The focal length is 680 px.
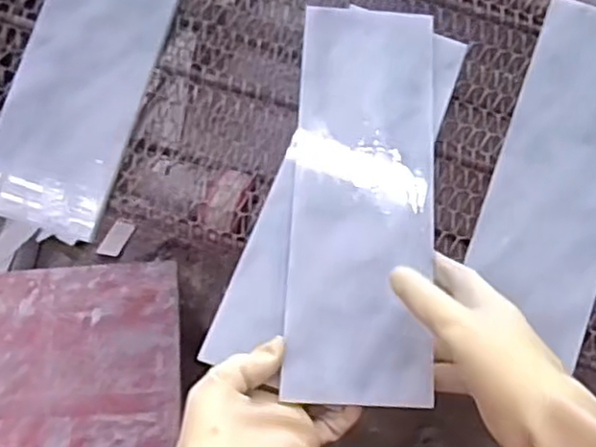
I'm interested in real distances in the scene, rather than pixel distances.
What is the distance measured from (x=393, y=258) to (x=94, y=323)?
0.80m

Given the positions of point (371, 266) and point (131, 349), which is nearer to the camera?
point (371, 266)

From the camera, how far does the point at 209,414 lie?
1.387 ft

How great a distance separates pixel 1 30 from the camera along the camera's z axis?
62.9 centimetres

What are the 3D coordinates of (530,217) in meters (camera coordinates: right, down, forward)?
(0.188, -0.005, 0.532)

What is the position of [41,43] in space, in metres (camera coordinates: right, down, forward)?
(-0.216, -0.153, 0.600)

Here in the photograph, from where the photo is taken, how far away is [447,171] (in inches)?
22.06

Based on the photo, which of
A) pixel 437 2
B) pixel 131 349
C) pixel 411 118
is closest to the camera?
pixel 411 118

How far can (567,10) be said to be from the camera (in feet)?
1.84

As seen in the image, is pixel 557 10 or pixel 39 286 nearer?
pixel 557 10

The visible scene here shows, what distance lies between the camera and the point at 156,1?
0.60 m

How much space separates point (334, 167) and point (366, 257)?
76 mm

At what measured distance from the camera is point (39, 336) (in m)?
1.16

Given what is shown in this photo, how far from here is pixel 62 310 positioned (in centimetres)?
117.1

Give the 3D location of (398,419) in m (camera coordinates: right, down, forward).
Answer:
(0.187, 0.362, 1.236)

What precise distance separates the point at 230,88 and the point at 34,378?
0.76 m

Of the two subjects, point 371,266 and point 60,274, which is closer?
point 371,266

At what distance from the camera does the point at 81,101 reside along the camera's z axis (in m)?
0.59

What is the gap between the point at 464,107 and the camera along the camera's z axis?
0.57m

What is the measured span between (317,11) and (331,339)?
0.882 ft

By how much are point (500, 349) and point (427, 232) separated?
0.13 meters

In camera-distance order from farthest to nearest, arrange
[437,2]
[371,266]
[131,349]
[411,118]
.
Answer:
[131,349], [437,2], [411,118], [371,266]

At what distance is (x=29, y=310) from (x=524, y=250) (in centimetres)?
90.4
